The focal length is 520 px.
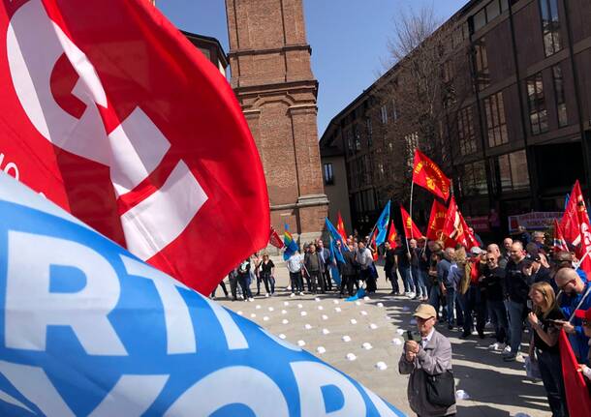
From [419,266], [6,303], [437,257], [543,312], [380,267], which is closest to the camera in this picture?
[6,303]

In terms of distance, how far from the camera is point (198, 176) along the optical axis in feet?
9.62

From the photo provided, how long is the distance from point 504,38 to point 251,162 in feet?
97.2

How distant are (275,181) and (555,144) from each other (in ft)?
49.9

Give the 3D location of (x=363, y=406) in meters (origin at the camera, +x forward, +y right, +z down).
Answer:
(1.95, 0.25, 0.74)

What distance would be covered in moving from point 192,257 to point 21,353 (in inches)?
61.5

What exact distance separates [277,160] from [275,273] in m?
9.19

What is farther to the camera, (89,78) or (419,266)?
(419,266)

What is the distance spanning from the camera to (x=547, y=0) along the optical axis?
82.3ft

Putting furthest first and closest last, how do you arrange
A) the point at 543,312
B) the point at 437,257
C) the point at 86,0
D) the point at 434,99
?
the point at 434,99 → the point at 437,257 → the point at 543,312 → the point at 86,0

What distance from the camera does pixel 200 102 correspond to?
284 cm

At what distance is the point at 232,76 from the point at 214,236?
2820 centimetres

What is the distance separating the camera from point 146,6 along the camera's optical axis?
2686mm

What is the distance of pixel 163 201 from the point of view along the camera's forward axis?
2969mm

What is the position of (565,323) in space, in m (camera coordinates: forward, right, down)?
(4.59, 2.36, 1.01)

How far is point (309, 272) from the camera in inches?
622

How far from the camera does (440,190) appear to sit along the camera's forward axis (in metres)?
12.0

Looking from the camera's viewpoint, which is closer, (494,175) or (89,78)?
(89,78)

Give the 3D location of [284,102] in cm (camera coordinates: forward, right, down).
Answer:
(3027, -64, -615)

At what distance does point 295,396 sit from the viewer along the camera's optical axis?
1.77 metres

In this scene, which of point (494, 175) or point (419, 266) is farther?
point (494, 175)

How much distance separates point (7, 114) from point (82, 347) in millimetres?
1772

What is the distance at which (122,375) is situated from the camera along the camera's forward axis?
151 cm
